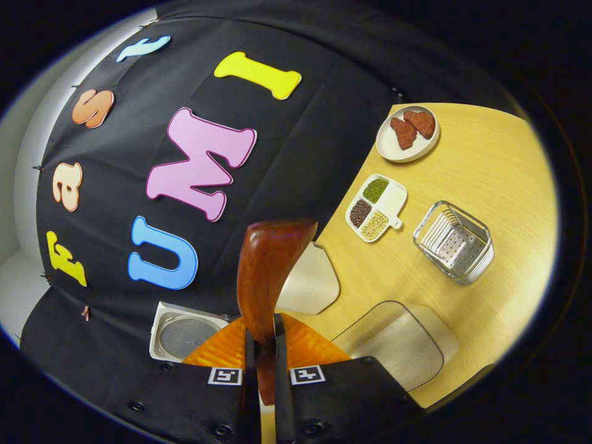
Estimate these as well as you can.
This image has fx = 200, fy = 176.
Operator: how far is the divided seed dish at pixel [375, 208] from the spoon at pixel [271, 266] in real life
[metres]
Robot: Around 0.41 meters.
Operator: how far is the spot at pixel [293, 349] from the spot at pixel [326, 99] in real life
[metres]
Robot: Around 0.73 meters.
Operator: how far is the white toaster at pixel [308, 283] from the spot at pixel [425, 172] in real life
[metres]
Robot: Around 0.37 meters.
